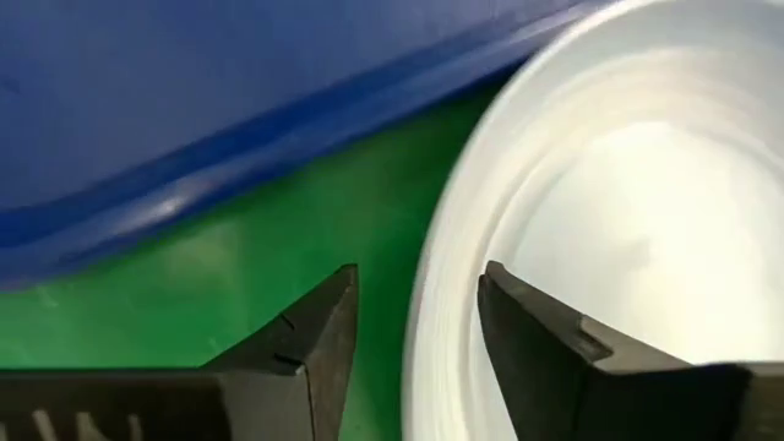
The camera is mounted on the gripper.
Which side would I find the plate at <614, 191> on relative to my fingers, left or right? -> right
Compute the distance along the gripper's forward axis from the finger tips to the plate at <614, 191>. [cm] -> I'd say 3.9 cm.
